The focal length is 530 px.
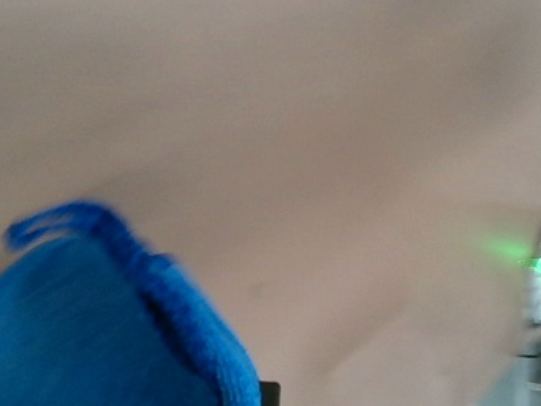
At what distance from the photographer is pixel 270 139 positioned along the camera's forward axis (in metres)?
0.53

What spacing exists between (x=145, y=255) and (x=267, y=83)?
1.064 ft

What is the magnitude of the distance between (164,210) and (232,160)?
0.08 meters

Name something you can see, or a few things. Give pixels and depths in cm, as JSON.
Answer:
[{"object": "towel", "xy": [47, 379], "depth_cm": 27.0}]

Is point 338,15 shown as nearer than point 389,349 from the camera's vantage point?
Yes

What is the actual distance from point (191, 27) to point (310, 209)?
22.8 cm

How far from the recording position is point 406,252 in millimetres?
706

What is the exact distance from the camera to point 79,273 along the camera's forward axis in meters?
0.30

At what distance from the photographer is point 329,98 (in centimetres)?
56.5

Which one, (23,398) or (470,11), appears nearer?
(23,398)

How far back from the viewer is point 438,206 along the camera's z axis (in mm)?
726

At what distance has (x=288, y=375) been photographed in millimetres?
616

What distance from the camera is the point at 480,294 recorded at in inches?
33.59

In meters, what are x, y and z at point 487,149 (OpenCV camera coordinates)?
(0.317, -0.078, 0.769)

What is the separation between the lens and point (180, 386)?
0.22m

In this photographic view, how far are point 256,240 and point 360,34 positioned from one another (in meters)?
0.25

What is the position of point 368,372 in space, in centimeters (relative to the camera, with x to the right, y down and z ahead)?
(13.5, 23.4, 71.2)

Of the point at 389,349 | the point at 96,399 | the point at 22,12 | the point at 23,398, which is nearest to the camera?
the point at 96,399
